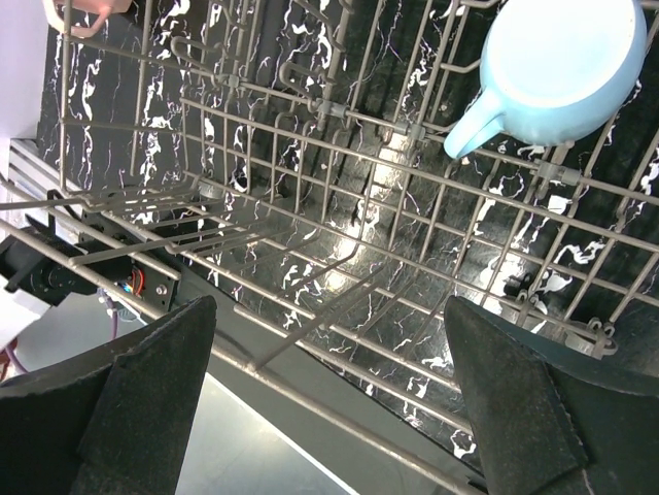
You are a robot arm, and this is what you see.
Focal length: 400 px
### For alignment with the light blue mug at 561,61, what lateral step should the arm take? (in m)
The left-right offset of the light blue mug at 561,61 with respect to the end effector is 0.103 m right.

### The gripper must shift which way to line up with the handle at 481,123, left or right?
Horizontally, the handle at 481,123 is offset from the gripper to the right.

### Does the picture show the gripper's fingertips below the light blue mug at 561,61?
Yes.

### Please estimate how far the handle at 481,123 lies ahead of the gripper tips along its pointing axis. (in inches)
To be level with the handle at 481,123, the gripper must still advance 4.3 in.

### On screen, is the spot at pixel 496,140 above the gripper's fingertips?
Yes.

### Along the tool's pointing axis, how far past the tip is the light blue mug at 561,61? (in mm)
To be level with the light blue mug at 561,61, the gripper must still advance 97 mm.

